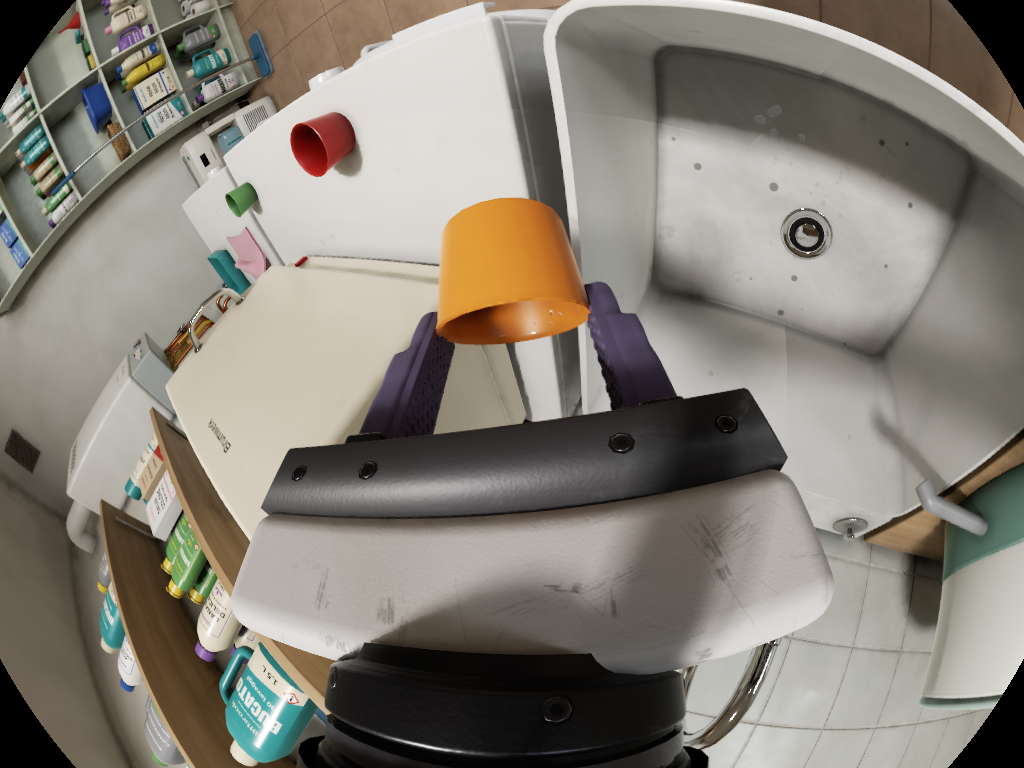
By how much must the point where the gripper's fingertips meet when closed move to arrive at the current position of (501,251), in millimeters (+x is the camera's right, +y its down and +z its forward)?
(-5, -16, -36)

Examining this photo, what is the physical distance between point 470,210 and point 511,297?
4.2 centimetres

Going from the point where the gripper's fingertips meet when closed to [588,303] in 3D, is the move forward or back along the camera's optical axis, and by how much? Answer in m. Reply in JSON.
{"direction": "back", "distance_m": 0.021}

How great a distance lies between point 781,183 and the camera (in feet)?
1.103

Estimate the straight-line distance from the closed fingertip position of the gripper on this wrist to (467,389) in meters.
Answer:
0.231

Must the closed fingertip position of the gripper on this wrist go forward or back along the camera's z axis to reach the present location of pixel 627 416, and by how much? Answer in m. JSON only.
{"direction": "back", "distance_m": 0.086}

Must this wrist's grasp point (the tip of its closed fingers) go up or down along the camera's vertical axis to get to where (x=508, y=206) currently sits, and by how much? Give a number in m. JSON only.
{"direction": "up", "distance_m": 0.036}

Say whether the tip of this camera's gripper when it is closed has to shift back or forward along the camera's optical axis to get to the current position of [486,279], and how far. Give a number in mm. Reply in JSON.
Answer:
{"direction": "back", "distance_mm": 37}

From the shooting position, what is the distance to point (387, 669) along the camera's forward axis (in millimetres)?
32

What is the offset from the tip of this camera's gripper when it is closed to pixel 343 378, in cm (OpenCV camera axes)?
(-13.8, 2.5, 11.2)

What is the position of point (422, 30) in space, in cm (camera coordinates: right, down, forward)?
(-9.2, -36.2, 21.9)

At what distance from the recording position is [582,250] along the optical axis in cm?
28.1

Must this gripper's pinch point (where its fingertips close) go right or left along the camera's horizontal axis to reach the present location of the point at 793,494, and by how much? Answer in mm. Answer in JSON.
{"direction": "right", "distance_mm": 43}

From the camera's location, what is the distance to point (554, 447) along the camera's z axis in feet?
0.204

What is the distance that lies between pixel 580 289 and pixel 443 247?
0.185 feet

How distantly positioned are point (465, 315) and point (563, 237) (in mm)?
58

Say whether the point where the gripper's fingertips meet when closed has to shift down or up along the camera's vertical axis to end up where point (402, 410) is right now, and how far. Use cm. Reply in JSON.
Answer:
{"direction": "down", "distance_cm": 3.7}

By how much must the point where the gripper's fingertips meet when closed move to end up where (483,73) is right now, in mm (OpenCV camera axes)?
(-23, -199, 36)

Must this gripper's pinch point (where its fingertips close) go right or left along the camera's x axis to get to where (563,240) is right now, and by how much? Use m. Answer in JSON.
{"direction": "right", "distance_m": 0.018}

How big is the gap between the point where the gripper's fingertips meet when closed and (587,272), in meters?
0.187
